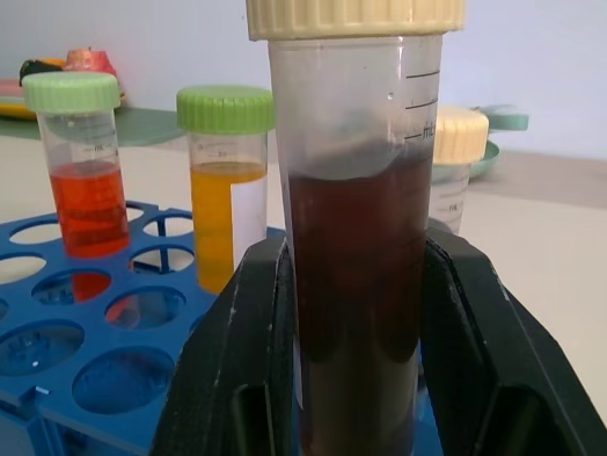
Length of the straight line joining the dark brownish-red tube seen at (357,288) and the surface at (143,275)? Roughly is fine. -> 14 centimetres.
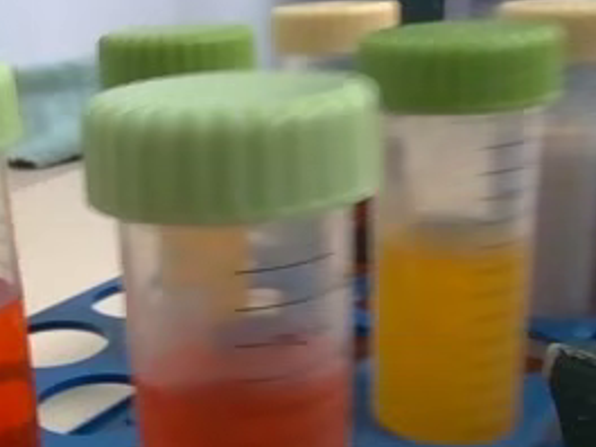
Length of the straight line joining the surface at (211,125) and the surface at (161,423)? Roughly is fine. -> 4 centimetres.
